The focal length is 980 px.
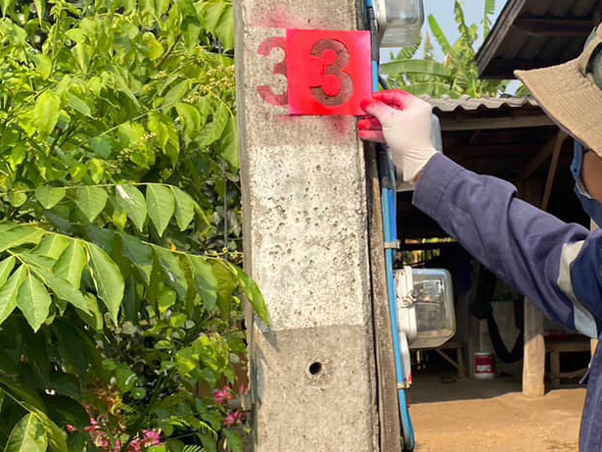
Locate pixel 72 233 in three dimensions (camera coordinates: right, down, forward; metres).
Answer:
(-0.41, 0.02, 1.89)

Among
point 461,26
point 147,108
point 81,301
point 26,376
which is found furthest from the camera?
point 461,26

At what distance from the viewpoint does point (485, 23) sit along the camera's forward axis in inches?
890

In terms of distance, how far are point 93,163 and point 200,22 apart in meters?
0.51

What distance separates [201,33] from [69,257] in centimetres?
130

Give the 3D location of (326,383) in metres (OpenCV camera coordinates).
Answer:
(0.05, 0.32, 1.97)

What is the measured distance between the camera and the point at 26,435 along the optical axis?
1.65 meters

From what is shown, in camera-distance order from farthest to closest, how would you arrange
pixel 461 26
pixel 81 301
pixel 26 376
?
pixel 461 26 > pixel 26 376 > pixel 81 301

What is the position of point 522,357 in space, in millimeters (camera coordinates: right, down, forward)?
(3279, 1951, 14224)

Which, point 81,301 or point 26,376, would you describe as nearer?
point 81,301

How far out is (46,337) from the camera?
1837 mm

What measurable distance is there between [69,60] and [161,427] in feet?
3.53

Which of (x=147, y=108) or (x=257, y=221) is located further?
(x=147, y=108)

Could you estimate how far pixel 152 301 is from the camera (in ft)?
6.71

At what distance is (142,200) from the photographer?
1886 millimetres

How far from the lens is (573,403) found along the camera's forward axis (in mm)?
11494

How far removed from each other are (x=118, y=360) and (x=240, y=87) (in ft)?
6.49

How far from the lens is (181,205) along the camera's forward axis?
1.90 metres

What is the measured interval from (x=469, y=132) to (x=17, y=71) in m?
9.02

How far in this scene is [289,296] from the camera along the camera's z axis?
197 centimetres

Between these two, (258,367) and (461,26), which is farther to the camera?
(461,26)

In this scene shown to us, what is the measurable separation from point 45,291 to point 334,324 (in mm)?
631

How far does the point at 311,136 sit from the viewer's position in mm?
1993
